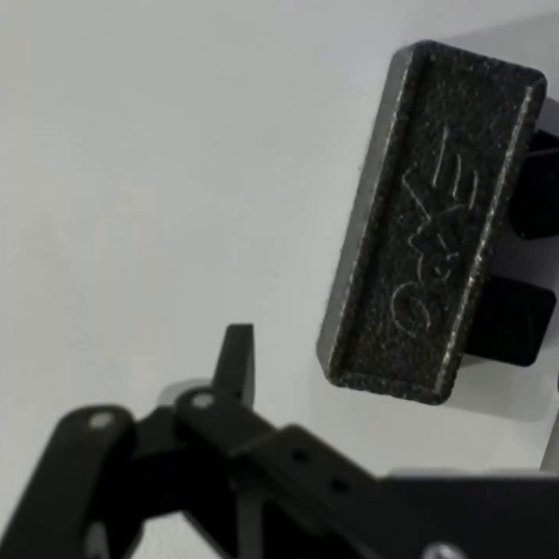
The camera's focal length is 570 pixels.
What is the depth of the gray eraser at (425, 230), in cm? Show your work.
Physical span ≈ 12.5 cm
Edges: (381, 393), (474, 53)
Apparent span = √((474 − 381)² + (393 − 53)²) = 352 px
Depth = focal length × physical span ÷ apparent span = 570 × 12.5 ÷ 352 = 20.2 cm
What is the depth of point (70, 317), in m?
0.231
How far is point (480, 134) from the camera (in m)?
0.199
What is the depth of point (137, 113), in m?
0.215
